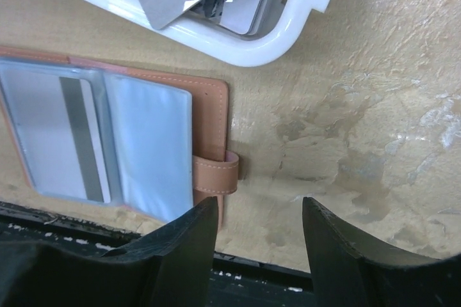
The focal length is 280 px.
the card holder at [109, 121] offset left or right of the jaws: left 0.093 meters
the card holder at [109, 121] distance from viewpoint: 0.171 meters
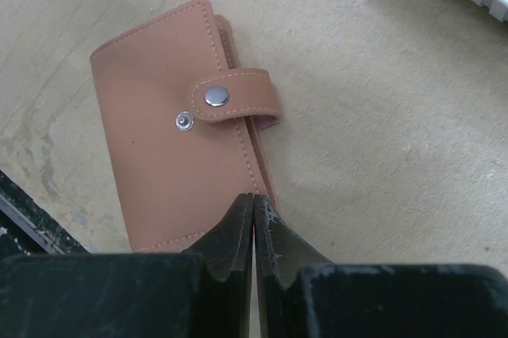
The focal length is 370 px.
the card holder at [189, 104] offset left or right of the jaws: left 0.026 meters
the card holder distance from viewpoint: 0.145 meters
